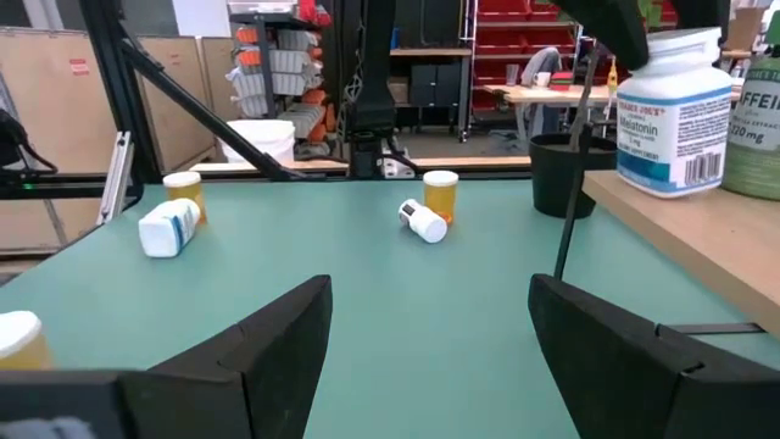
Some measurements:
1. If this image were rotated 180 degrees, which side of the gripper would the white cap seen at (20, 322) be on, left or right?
right
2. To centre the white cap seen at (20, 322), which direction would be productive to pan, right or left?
left
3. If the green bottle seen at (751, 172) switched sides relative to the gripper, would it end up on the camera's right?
no
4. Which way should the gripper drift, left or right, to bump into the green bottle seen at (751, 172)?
right
